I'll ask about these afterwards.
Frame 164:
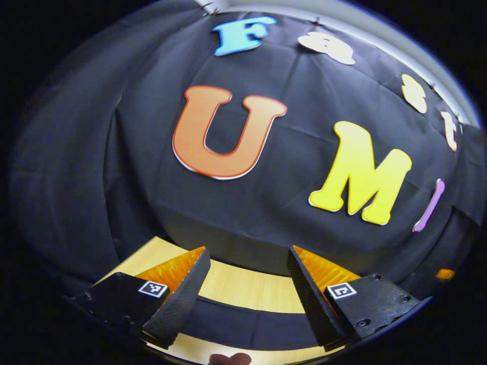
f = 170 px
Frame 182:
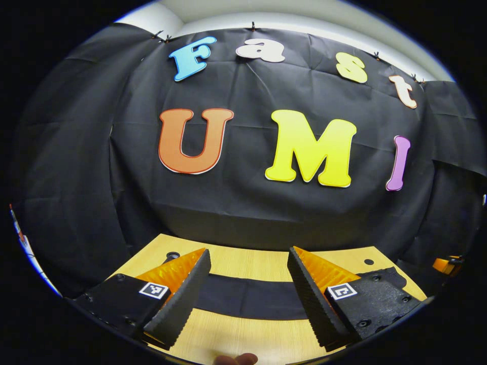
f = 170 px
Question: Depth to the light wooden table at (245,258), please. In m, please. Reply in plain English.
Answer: From where the picture was taken, the light wooden table at (245,258) is about 0.551 m away.

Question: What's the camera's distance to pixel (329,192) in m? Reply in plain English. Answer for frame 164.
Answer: Looking through the camera, pixel (329,192) is about 0.390 m away.

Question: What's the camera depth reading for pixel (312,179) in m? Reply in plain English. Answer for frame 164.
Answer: Seen from the camera, pixel (312,179) lies at a depth of 0.396 m.

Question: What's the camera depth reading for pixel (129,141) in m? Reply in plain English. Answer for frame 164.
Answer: From the lens, pixel (129,141) is about 0.438 m away.

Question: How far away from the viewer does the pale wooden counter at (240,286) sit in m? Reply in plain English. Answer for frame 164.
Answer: Measured from the camera, the pale wooden counter at (240,286) is 0.402 m away.

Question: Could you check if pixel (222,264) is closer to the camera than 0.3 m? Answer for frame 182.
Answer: no

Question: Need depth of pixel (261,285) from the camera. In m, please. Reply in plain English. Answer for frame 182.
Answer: The camera sees pixel (261,285) at a depth of 0.395 m.

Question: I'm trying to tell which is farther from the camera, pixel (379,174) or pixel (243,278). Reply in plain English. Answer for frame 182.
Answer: Seen from the camera, of pixel (379,174) and pixel (243,278) the further one is pixel (379,174).

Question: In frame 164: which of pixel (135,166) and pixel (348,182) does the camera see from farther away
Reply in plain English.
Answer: Seen from the camera, of pixel (135,166) and pixel (348,182) the further one is pixel (135,166).

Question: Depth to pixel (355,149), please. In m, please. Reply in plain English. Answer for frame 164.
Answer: Pixel (355,149) appears at a camera distance of 0.358 m.

